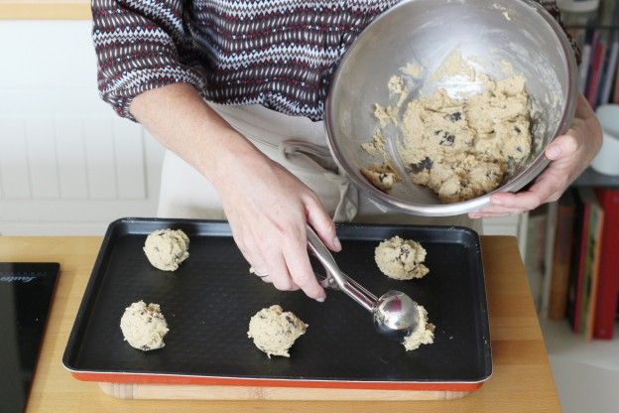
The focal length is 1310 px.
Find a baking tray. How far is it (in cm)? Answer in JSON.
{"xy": [238, 296], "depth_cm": 127.3}
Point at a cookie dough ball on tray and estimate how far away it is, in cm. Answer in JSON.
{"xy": [275, 331], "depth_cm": 118.0}
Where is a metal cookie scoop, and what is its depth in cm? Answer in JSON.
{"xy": [381, 308], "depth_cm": 120.6}
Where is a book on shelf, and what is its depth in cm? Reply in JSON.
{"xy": [585, 263], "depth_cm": 203.9}
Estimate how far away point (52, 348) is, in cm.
125.7
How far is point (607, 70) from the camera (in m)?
1.91
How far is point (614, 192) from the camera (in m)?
1.95
